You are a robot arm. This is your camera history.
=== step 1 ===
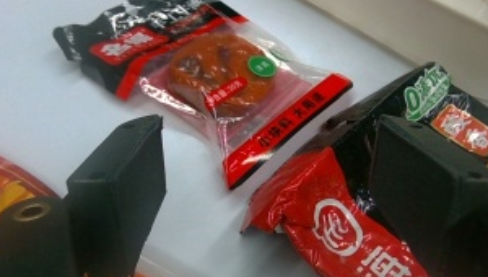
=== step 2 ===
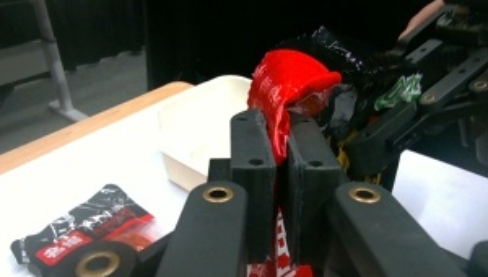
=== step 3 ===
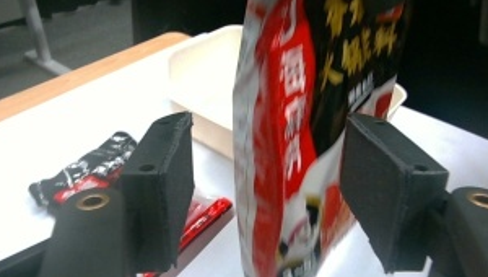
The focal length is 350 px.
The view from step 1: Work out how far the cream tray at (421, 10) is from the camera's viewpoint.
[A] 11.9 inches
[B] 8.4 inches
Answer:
B
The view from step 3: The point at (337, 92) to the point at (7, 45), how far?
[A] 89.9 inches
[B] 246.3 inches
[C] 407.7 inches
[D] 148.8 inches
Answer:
A
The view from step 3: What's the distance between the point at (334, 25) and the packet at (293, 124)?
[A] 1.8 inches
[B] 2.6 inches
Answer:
A
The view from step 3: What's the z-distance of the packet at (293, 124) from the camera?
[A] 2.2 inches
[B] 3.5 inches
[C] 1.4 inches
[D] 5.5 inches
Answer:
D
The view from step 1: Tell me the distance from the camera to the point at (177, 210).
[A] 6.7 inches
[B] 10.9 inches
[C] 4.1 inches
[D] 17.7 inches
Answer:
A
